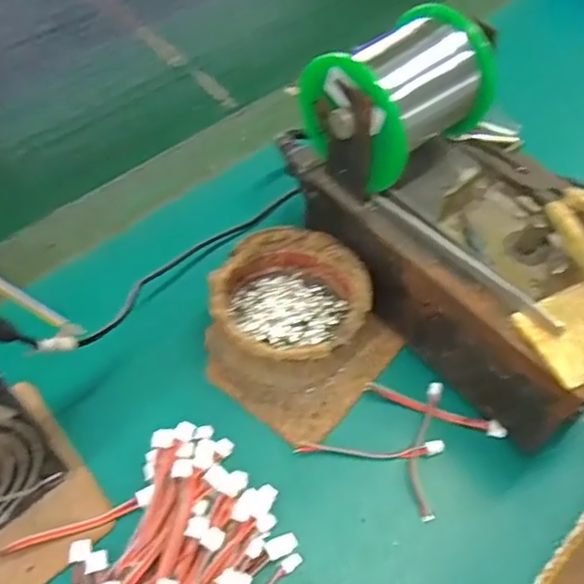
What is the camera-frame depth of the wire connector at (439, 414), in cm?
31.4
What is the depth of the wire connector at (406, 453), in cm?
29.9
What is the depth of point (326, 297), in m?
0.306
